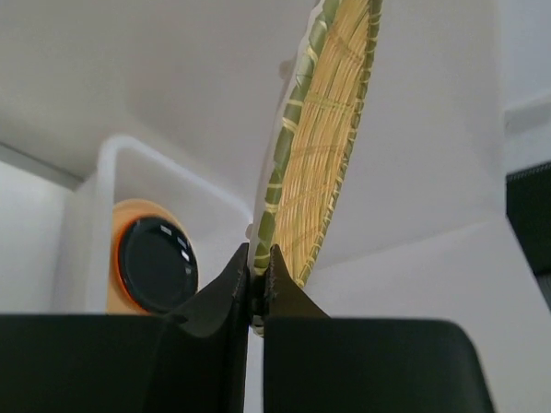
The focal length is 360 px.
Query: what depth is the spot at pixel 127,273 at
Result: 18.5 inches.
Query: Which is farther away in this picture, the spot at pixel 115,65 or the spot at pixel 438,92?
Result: The spot at pixel 438,92.
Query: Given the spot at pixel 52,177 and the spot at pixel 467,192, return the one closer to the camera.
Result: The spot at pixel 52,177.
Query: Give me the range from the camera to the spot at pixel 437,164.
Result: 23.9 inches.
